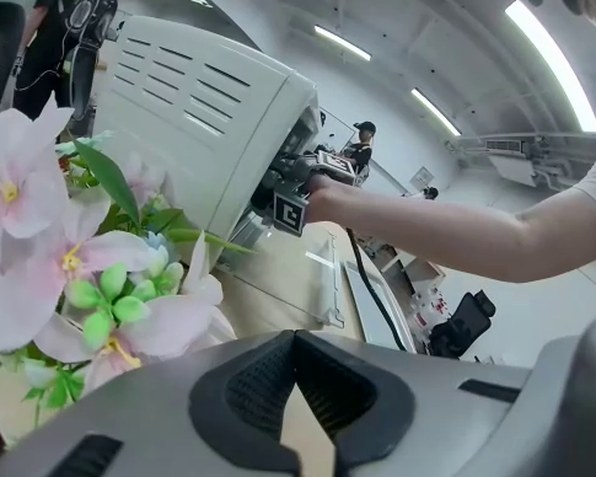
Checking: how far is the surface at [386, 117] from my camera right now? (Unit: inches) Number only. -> 149.0
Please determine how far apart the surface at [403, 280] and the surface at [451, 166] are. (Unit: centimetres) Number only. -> 330.2
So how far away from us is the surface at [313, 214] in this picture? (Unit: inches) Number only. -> 10.2
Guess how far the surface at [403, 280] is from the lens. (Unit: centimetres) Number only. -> 355.5
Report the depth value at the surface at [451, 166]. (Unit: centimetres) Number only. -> 388.7
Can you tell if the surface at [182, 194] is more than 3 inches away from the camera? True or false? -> True.
